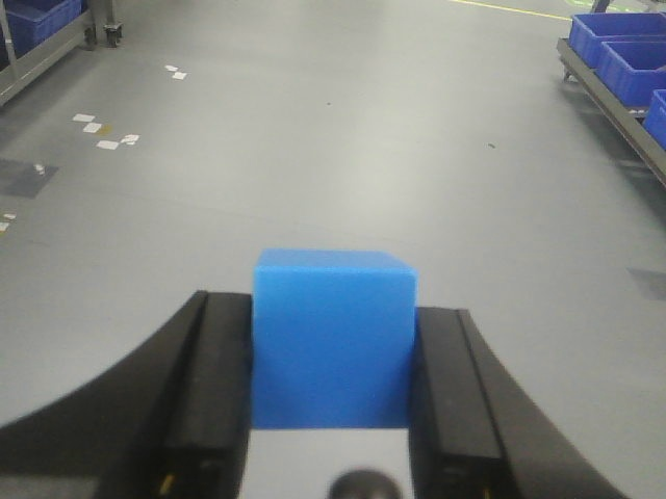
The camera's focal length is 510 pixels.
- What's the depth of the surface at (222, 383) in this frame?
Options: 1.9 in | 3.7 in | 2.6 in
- 3.7 in
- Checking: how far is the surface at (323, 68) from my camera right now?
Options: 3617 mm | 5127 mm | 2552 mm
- 2552 mm
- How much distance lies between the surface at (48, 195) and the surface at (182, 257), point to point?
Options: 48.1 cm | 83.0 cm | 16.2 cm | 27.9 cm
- 48.1 cm
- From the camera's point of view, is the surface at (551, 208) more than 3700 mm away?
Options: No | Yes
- No
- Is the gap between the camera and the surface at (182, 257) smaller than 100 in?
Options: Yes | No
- Yes
